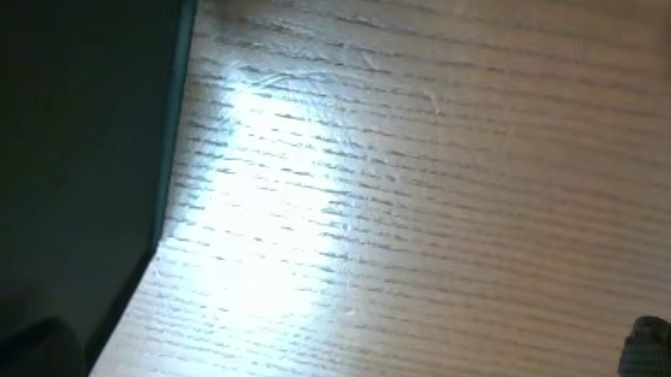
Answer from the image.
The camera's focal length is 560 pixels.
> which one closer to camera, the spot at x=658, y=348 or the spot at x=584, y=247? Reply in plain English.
It looks like the spot at x=658, y=348 is nearer.
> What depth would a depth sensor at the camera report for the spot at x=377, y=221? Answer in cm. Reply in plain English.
Roughly 15.3cm.
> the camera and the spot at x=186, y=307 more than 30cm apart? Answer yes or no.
no
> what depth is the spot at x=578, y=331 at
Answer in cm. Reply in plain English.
Approximately 17.0cm.
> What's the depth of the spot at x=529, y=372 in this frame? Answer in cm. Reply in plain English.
Estimated at 18.2cm.
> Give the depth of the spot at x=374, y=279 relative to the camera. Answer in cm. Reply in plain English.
The depth is 16.6cm.
